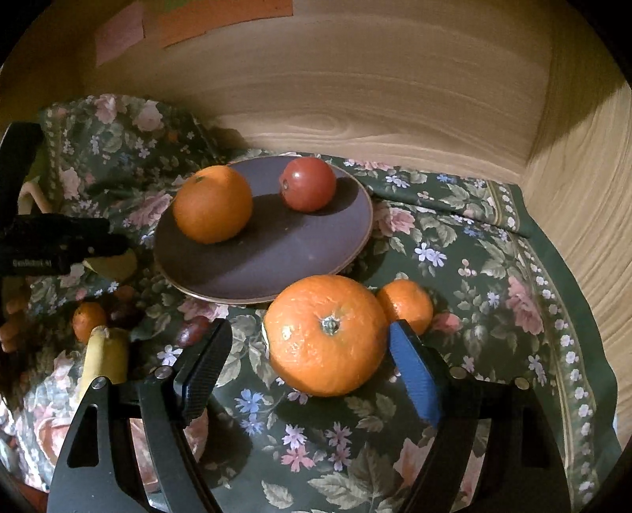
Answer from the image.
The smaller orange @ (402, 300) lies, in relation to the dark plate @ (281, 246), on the right side of it in the image.
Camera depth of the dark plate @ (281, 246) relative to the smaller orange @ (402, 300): farther.
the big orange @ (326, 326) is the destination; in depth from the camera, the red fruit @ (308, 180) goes closer
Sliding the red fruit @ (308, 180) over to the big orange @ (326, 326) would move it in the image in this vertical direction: down.
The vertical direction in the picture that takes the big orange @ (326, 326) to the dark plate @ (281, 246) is up.
